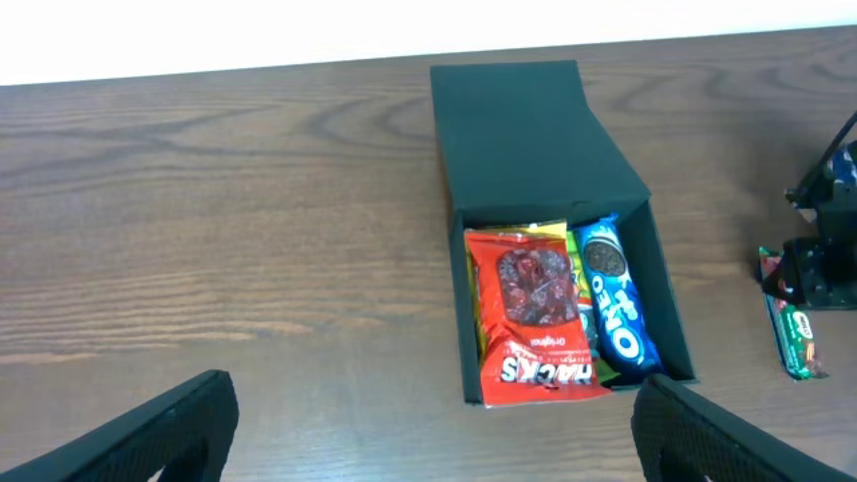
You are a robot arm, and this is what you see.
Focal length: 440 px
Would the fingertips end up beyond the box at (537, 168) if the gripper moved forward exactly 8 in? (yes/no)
no
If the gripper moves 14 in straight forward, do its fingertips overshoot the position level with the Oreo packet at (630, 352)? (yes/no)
yes
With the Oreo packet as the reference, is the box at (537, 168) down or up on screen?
up
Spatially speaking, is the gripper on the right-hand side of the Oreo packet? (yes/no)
no
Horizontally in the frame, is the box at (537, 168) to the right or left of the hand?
right
